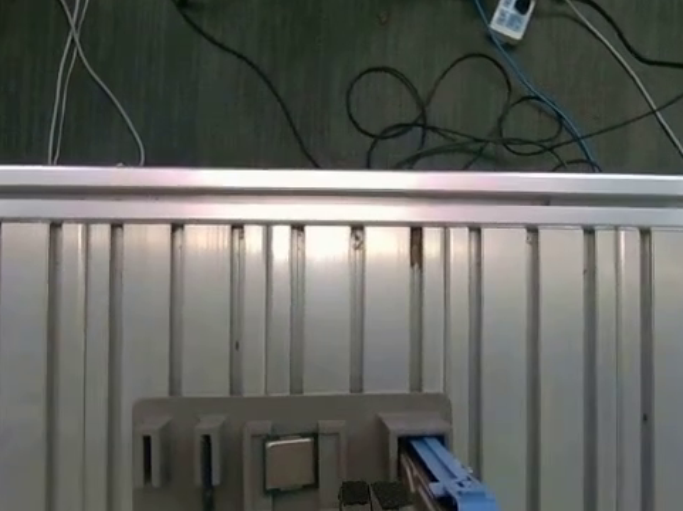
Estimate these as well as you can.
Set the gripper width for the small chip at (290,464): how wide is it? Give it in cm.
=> Around 3.2 centimeters, I'd say.
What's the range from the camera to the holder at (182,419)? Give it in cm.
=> Estimated at 36.2 centimeters.
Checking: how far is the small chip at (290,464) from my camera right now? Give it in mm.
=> 356 millimeters from the camera.
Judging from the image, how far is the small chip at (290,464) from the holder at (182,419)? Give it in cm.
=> Best guess: 7.5 centimeters.
